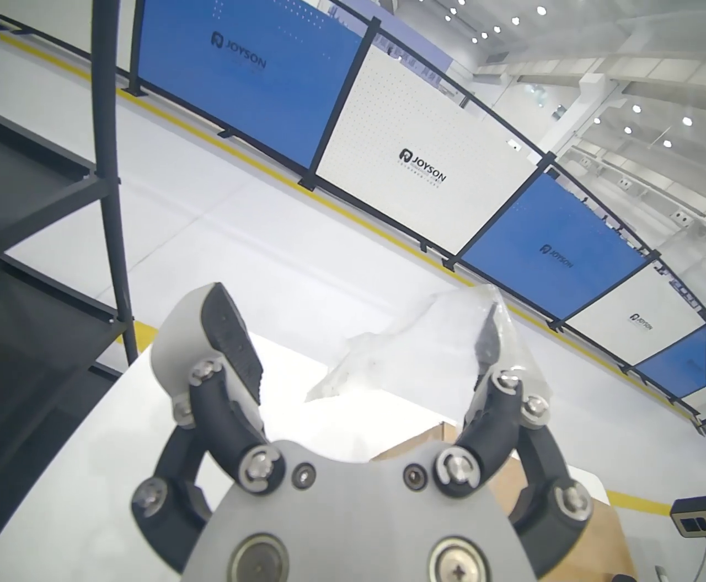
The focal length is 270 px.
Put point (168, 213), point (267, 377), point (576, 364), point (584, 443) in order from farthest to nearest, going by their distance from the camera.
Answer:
1. point (576, 364)
2. point (584, 443)
3. point (168, 213)
4. point (267, 377)

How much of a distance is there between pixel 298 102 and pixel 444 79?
1021 mm

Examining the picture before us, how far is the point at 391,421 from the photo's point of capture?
0.442 m

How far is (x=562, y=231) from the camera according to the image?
2218 mm

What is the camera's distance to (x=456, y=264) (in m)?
2.644

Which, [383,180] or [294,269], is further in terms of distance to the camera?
[383,180]

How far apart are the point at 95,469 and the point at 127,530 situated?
0.221 feet

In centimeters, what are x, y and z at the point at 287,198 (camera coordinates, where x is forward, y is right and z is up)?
(196.9, -54.6, 70.3)

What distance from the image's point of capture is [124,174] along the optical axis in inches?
51.99

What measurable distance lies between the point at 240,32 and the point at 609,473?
4.039 m

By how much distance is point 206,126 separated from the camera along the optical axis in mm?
2072

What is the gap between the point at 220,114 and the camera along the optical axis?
197.6cm

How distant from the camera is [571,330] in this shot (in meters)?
2.951

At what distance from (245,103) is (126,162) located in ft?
3.204

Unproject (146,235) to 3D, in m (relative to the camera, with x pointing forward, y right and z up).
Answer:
(1.171, -0.982, 0.257)

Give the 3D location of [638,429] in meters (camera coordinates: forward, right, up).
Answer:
(2.463, 2.902, -1.446)

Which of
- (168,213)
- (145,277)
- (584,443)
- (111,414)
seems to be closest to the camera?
(111,414)

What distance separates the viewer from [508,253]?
2440 millimetres

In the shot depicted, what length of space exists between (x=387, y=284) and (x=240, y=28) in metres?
1.966

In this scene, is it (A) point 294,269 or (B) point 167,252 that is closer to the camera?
(B) point 167,252

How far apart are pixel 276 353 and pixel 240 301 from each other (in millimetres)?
895

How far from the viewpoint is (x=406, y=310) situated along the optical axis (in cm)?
179.7

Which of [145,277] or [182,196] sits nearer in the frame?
[145,277]
